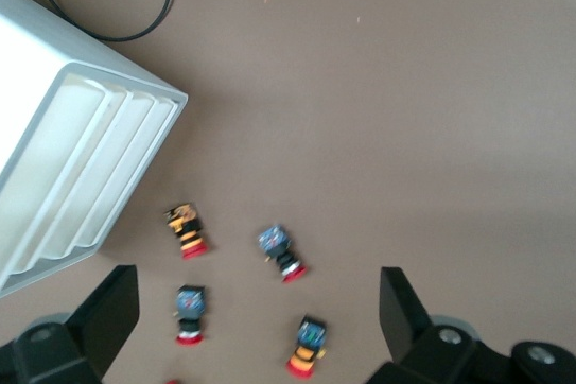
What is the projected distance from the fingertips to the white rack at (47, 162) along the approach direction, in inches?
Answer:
9.4
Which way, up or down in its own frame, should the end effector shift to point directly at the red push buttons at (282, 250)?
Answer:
down
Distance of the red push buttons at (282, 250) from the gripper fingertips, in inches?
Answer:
16.5
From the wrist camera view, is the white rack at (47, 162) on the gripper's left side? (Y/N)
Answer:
Y
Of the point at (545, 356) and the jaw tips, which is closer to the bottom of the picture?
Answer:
the point at (545, 356)
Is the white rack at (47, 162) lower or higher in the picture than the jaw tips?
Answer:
higher
